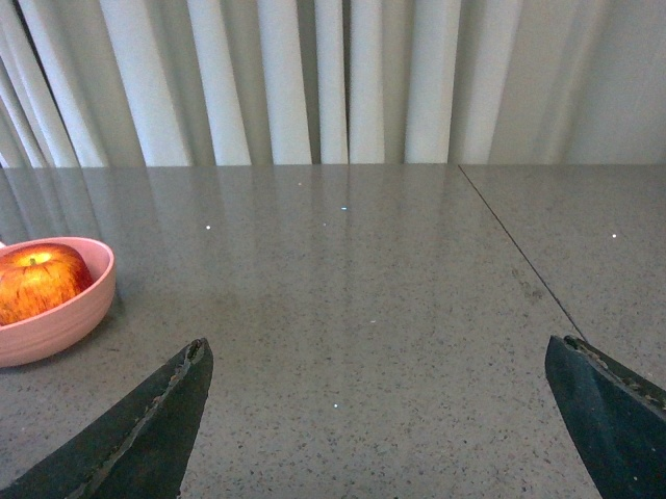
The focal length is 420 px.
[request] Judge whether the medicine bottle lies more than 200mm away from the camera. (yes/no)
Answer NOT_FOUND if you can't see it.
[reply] NOT_FOUND
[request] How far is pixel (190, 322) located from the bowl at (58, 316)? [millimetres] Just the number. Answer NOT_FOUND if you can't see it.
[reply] 98
